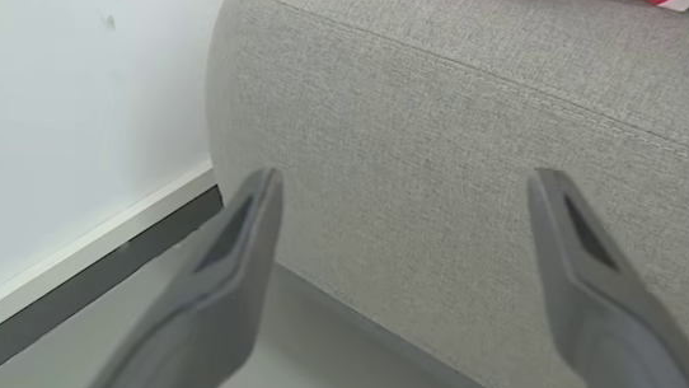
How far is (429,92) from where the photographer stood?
13.69 inches

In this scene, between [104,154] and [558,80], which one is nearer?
[558,80]

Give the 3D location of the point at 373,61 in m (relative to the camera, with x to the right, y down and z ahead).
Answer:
(0.018, -0.080, 0.366)

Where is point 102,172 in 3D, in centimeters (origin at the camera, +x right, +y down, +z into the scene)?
(-21.7, -2.1, 57.4)

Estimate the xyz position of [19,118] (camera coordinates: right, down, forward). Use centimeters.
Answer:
(-25.1, -5.9, 49.5)

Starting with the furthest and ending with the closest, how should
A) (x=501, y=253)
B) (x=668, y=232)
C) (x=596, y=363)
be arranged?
(x=501, y=253)
(x=668, y=232)
(x=596, y=363)

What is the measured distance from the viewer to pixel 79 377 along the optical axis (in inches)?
21.73

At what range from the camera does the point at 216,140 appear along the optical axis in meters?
0.478

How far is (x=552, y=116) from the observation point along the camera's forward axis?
1.026 ft

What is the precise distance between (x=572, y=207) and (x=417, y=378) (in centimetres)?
46.8

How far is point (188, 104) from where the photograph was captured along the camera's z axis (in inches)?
24.41

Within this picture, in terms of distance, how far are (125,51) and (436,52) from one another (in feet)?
1.028

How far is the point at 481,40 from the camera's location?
1.113 ft

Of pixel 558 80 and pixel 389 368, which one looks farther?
pixel 389 368

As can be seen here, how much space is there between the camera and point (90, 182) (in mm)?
569

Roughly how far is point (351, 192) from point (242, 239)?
0.304m

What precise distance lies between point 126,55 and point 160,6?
0.053 metres

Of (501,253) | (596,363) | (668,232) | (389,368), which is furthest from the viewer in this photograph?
(389,368)

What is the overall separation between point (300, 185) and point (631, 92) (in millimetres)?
225

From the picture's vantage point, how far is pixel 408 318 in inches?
16.86

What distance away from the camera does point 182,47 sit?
1.926ft

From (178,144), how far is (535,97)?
411 mm
